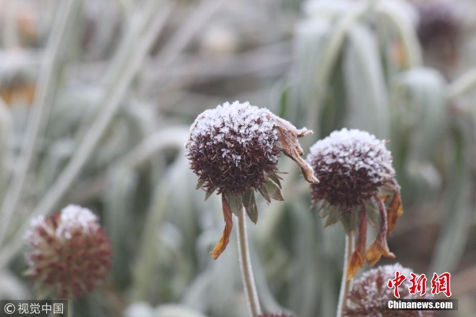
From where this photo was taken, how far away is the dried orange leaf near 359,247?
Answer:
0.224 meters
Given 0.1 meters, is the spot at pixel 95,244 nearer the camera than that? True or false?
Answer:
false
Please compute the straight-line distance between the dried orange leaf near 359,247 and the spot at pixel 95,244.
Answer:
0.090 meters
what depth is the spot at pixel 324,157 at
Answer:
0.234 meters
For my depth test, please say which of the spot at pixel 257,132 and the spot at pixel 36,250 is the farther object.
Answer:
the spot at pixel 36,250
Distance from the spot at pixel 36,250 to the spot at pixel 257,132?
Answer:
0.095 meters
